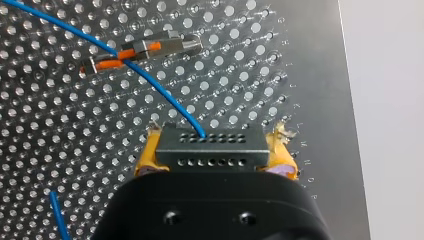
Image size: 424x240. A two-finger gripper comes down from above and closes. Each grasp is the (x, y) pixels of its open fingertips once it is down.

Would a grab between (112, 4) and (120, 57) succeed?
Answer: No

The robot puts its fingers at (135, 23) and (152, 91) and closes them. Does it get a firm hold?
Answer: Yes

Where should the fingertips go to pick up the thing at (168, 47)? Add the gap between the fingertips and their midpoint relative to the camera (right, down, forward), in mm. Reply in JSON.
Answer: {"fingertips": [[136, 19], [152, 94]], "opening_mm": 42, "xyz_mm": [-38, -37, 170]}

